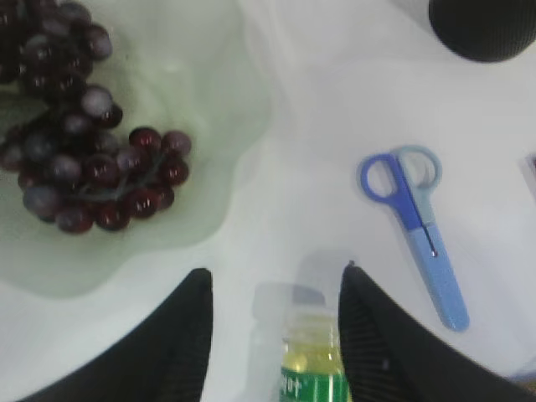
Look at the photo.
(1) If I want the fingers aimed exactly at the bottle near [313, 377], how do I shift them without going forward, in inches? Round it. Reply in plain English.
Solution: The sideways and vertical offset from the gripper's axis to the bottle near [313, 377] is 1 inch to the right and 3 inches down.
(2) would 0.8 inches of forward travel leave the gripper short of the bottle near [313, 377]
Solution: Yes
